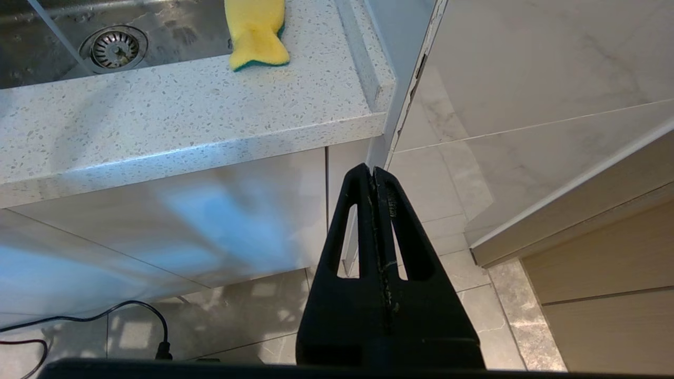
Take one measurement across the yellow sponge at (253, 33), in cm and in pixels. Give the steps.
Physical size ~ 4.8 cm
Endpoints: (230, 35), (280, 31)
Size in pixels = sqrt((280 - 230)**2 + (35 - 31)**2) = 50 px
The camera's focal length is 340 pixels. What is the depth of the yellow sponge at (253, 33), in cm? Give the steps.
Depth = focal length * physical size / size in pixels = 340 * 4.8 / 50 = 32.6 cm
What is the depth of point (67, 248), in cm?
48.9
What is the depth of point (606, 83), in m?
0.322
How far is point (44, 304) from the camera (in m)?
0.738
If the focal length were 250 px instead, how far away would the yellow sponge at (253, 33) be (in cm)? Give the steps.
Depth = focal length * physical size / size in pixels = 250 * 4.8 / 50 = 24.0 cm
